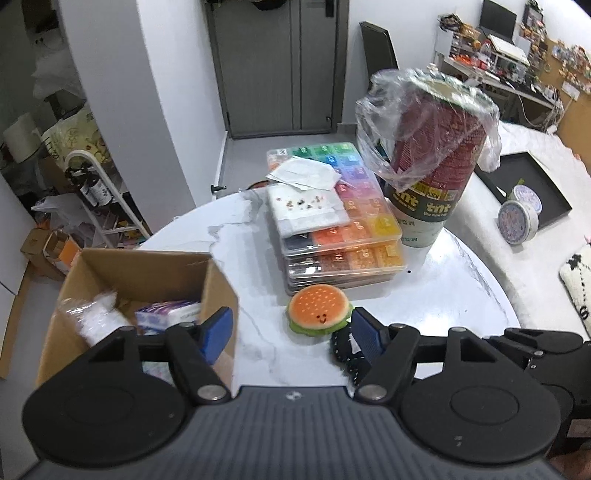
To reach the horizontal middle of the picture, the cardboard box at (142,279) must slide right.
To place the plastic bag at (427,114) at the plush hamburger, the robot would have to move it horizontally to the left in the image.
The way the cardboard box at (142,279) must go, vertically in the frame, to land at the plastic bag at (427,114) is up.
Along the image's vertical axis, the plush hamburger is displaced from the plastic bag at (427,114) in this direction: down.
